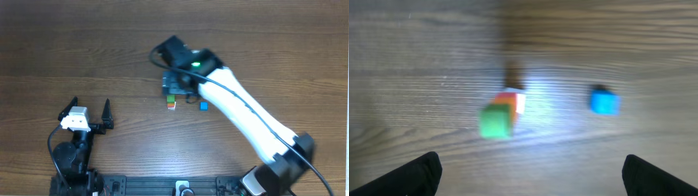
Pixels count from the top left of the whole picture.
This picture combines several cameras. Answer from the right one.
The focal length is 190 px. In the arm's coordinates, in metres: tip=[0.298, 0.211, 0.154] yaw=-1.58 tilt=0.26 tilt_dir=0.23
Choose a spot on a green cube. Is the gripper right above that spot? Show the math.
Green cube: pixel (495, 122)
Spot straight below the gripper: (540, 98)
Error right in the picture ≈ -0.039 m
Error up in the picture ≈ -0.004 m
Picture right, in the arm's axes = (cos(yaw), sin(yaw)) = (cos(-1.58), sin(-1.58)) = (-0.009, -1.000)
Picture up, in the arm's axes = (-sin(yaw), cos(yaw)) = (1.000, -0.009)
Move = error right * picture right + error up * picture up = -0.039 * (-0.009, -1.000) + (-0.004) * (1.000, -0.009) = (-0.004, 0.039) m
New position = tip + move = (0.298, 0.211) + (-0.004, 0.039) = (0.294, 0.250) m
Distance to move = sqrt((-0.004)^2 + 0.039^2) = 0.039 m
Lined up (within 0.02 m)? 0.039 >= 0.02, so no
